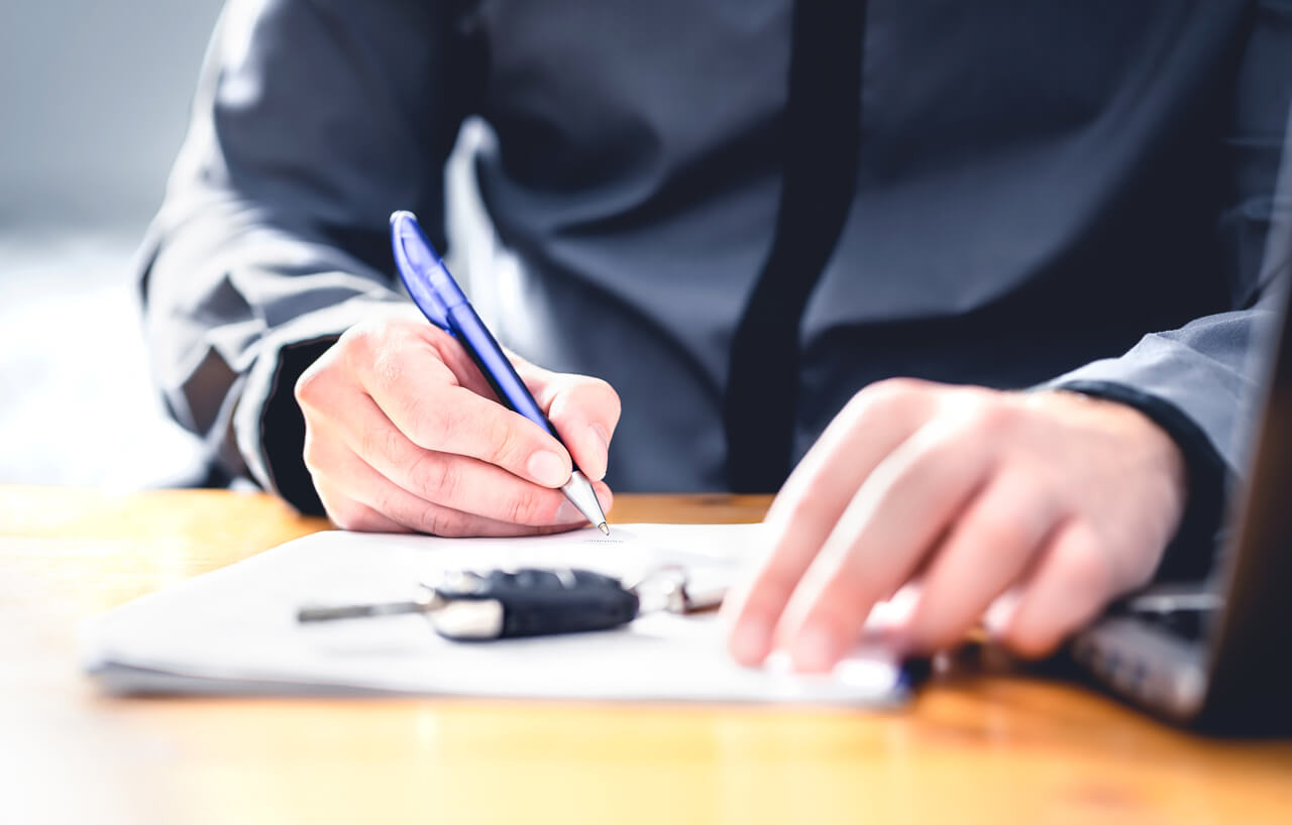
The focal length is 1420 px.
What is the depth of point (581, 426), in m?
0.62
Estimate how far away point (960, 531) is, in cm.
42.8
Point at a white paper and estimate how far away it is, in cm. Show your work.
Position in the image: (420, 660)
Edge pixels: (91, 627), (891, 660)
Apparent size = √((891 − 91)² + (660 − 627)²) = 801 px
Actual size ≈ 25.3 cm
Distance = focal length × actual size / apparent size = 1420 × 25.3 / 801 = 44.9 cm
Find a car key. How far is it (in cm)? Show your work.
Position in the image: (507, 604)
Edge pixels: (298, 614), (636, 599)
Apparent size = √((636 − 298)² + (614 − 599)²) = 338 px
Actual size ≈ 10.8 cm
Distance = focal length × actual size / apparent size = 1420 × 10.8 / 338 = 45.4 cm
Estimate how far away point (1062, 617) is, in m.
0.42
